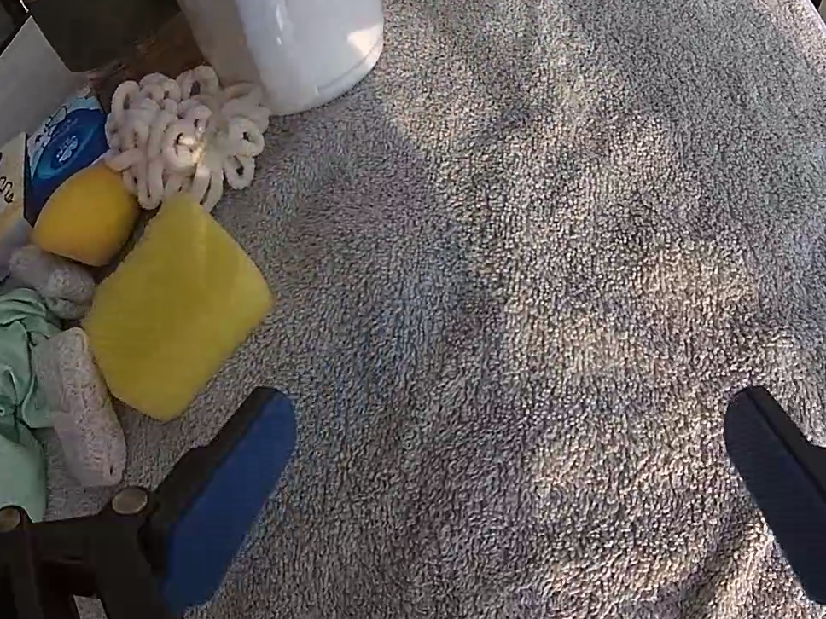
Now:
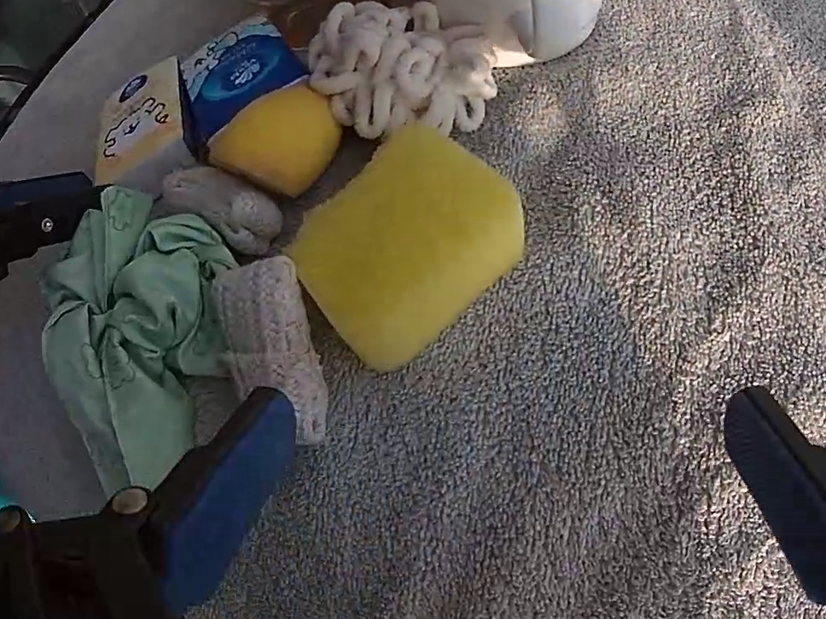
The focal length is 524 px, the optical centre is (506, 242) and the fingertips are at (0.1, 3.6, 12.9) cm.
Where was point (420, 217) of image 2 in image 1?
[169, 287]
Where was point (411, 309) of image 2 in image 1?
[158, 371]
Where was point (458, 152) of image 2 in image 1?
[204, 221]
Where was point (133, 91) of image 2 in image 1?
out of view
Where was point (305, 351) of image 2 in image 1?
[99, 408]
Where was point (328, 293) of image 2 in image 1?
[106, 360]
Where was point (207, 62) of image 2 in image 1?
[43, 139]
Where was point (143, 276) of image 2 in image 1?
out of view
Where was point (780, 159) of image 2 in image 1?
[546, 182]
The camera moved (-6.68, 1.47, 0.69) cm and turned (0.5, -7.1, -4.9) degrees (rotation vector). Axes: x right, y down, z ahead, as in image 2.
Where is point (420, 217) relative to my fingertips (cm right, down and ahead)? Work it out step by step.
In image 1: (169, 287)
Lens distortion: too large to triangulate
Depth by eye ≈ 14.9 cm
Right of the camera = (x - centre x) * depth / focal length = (420 - 506) * 14.9 / 524 = -2.4 cm
Down from the camera = (y - centre y) * depth / focal length = (217 - 242) * 14.9 / 524 = -0.7 cm
Offset = (right, down, depth) - fingertips = (-2.4, -0.7, 14.9) - (0.1, 3.6, 12.9) = (-2.5, -4.3, 2.0) cm
Would closing now pinch that exact spot? no
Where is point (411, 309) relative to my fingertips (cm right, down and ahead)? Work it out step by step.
In image 1: (158, 371)
Lens distortion: too large to triangulate
Depth by eye ≈ 13.7 cm
Right of the camera = (x - centre x) * depth / focal length = (411 - 506) * 13.7 / 524 = -2.5 cm
Down from the camera = (y - centre y) * depth / focal length = (309 - 242) * 13.7 / 524 = 1.8 cm
Offset = (right, down, depth) - fingertips = (-2.5, 1.8, 13.7) - (0.1, 3.6, 12.9) = (-2.6, -1.8, 0.8) cm
Would closing now pinch that exact spot? maybe
